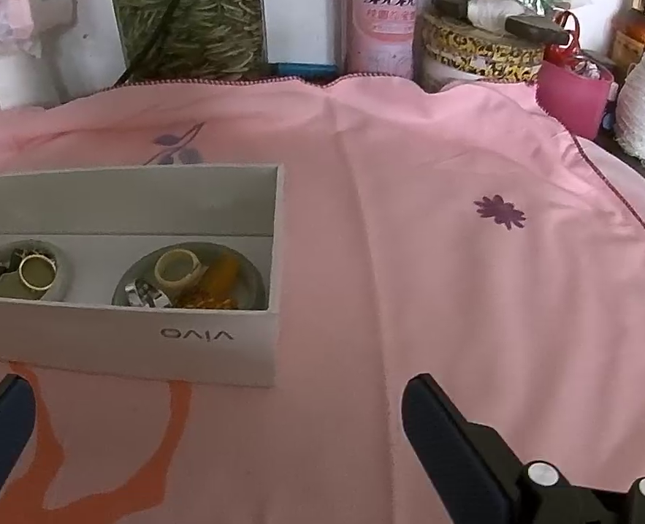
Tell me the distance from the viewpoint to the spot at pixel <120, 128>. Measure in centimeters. 28.5
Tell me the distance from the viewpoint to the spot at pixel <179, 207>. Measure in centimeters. 22.5
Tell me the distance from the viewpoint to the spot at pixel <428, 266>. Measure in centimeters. 23.3
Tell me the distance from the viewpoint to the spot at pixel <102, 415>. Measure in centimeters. 16.0
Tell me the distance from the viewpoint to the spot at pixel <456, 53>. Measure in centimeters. 30.7
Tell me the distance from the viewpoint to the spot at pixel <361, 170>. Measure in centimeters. 29.2
